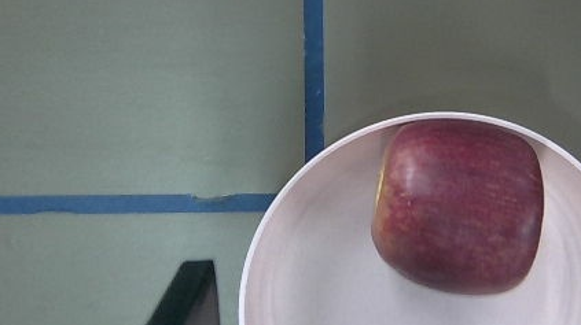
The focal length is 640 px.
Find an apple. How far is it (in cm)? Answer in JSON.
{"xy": [459, 195], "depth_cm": 25.7}
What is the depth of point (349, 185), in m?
0.325
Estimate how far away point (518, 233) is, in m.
0.256
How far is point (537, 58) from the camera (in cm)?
32.9
